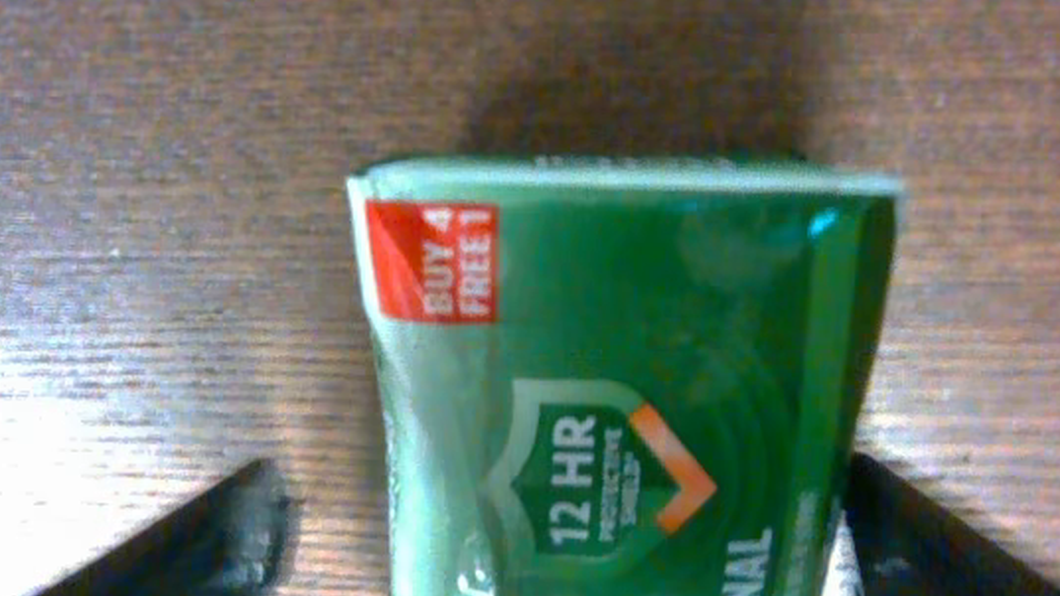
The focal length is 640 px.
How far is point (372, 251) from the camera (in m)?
0.061
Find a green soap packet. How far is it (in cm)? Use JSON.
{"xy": [624, 304], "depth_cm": 6.0}
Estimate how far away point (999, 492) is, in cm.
9.8
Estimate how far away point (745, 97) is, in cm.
8.3
